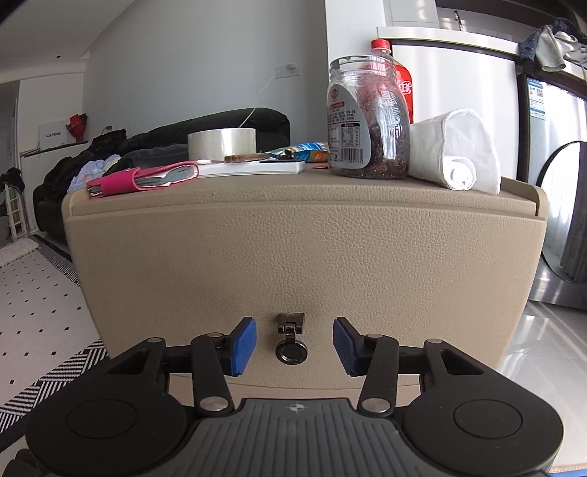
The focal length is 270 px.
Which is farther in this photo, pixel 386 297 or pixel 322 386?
pixel 322 386

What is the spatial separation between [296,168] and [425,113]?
782mm

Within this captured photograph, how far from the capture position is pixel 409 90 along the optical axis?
0.32 metres

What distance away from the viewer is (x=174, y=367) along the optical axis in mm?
82

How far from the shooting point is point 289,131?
60.29 inches

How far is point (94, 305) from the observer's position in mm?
207

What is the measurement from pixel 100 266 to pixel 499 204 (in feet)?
1.07

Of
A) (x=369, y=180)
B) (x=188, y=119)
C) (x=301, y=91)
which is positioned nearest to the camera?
(x=369, y=180)

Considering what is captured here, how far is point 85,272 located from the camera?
19.4 centimetres

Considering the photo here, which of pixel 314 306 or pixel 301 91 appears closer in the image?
pixel 314 306

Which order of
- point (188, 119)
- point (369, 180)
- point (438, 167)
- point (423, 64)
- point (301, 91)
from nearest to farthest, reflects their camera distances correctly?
1. point (438, 167)
2. point (369, 180)
3. point (423, 64)
4. point (301, 91)
5. point (188, 119)

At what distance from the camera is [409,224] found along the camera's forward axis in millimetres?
160

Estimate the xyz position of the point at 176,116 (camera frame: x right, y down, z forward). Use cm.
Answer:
(-100.2, -123.0, 193.1)

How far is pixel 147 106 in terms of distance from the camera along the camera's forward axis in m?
2.06

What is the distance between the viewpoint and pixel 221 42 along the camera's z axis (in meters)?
1.52

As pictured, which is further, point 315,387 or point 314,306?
point 315,387

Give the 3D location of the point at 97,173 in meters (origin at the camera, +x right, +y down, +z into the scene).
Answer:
(-1.217, -0.546, 1.309)

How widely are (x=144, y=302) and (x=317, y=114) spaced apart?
1.58m

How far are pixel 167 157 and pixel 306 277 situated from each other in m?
0.82

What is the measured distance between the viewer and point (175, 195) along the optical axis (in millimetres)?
177

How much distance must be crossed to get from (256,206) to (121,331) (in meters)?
0.18

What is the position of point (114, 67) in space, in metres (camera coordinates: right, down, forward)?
(-2.187, -2.359, 2.141)

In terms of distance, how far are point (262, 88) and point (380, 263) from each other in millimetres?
1807
